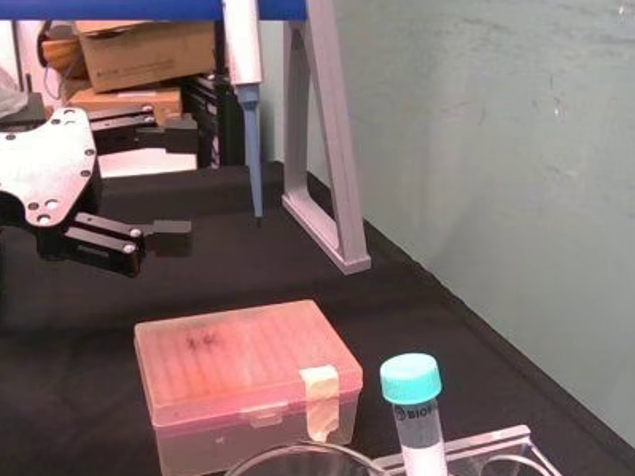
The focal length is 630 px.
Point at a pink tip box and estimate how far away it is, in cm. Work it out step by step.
Position in the image: (242, 382)
Edges: (148, 403), (356, 360)
Span in the image = √((356 − 148)² + (403 − 360)²) = 212 px
Real span ≈ 11.6 cm
Distance from the camera = focal length × real span / span in the image = 630 × 11.6 / 212 = 34.5 cm
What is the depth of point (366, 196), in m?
1.21
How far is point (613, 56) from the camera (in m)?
0.65
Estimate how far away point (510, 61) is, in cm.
78.7
